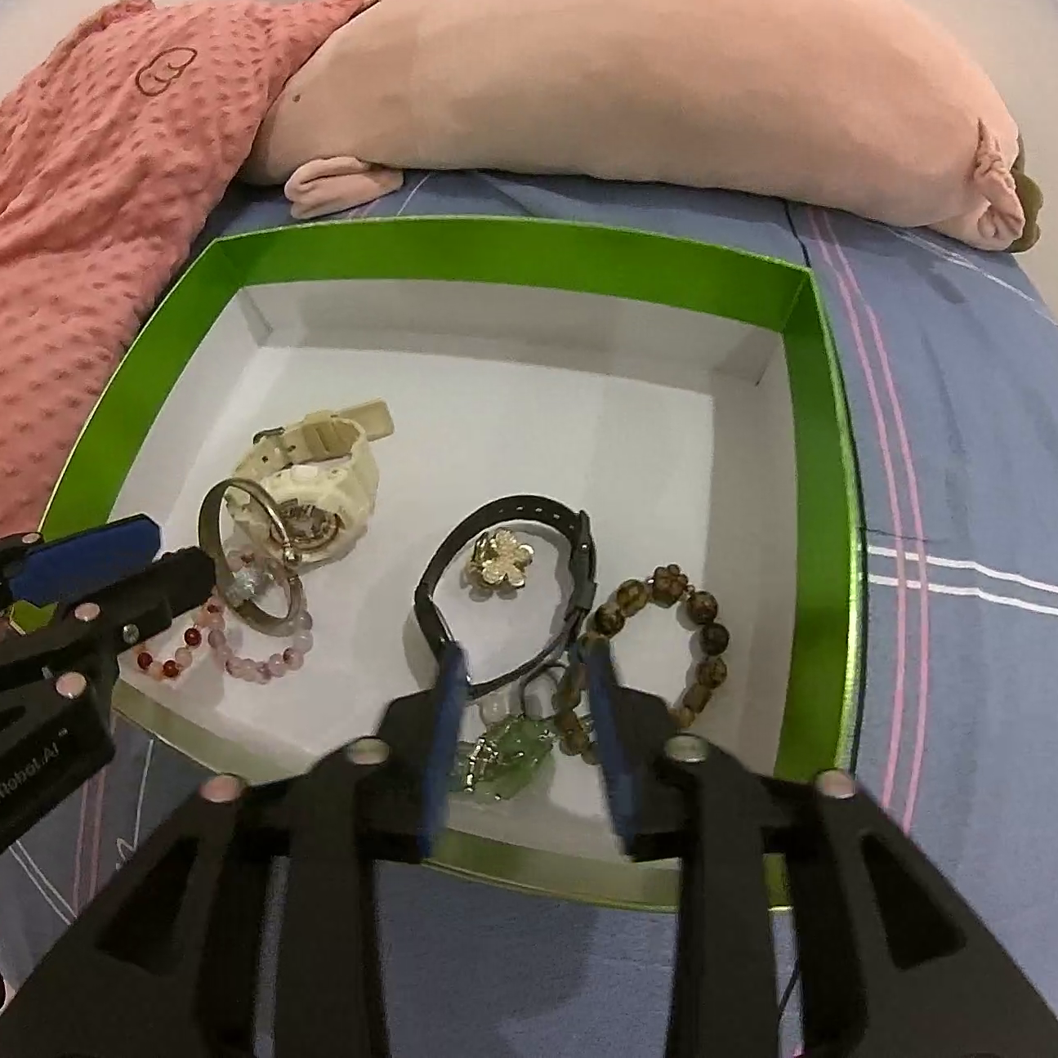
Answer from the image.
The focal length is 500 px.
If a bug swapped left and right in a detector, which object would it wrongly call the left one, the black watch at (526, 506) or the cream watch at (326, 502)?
the black watch
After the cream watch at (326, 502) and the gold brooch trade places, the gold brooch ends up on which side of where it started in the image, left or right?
left
